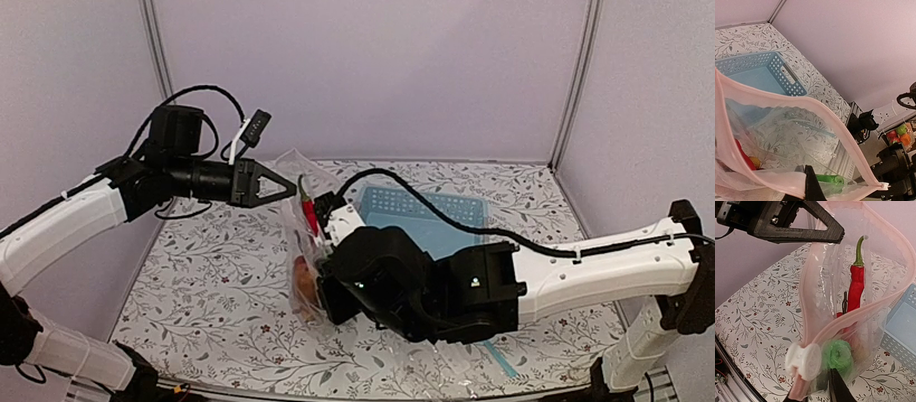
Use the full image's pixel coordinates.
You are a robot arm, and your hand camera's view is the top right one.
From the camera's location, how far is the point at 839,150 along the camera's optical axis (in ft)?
1.822

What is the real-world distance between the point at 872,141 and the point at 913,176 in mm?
653

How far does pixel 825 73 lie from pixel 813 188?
81.7 centimetres

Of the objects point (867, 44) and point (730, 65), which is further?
point (867, 44)

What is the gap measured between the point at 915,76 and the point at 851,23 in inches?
17.81

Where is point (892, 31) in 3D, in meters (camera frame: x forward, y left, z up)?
(0.596, -0.392, 0.342)

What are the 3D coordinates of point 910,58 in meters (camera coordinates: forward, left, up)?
(0.620, -0.506, 0.214)

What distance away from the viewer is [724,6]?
0.407 meters

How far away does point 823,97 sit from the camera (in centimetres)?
67.9

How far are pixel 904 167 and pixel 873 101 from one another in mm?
694

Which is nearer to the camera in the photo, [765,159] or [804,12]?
[765,159]

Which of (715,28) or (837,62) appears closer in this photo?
(715,28)

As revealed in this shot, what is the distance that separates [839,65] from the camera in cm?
79.5

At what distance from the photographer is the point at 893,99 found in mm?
764

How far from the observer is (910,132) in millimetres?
836

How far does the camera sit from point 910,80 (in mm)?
672

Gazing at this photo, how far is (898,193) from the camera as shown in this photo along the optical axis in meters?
0.155
